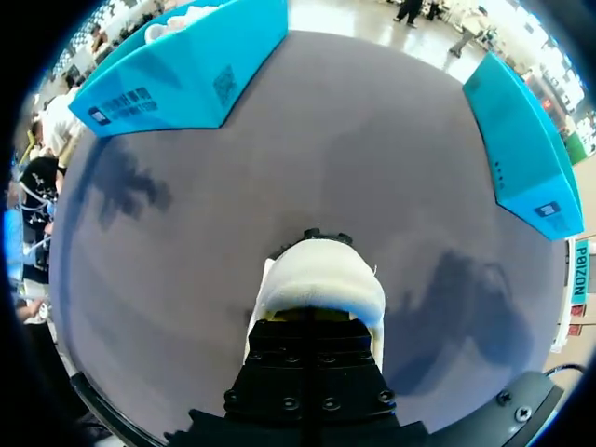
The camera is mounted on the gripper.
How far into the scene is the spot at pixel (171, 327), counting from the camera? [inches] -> approx. 6.1 in
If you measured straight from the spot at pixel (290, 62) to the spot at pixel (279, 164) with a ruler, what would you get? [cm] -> approx. 20.3 cm
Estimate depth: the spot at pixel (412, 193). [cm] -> approx. 19.4 cm
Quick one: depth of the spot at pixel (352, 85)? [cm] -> approx. 22.3 cm
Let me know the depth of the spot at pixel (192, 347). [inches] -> approx. 6.0 in
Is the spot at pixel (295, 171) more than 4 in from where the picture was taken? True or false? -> true
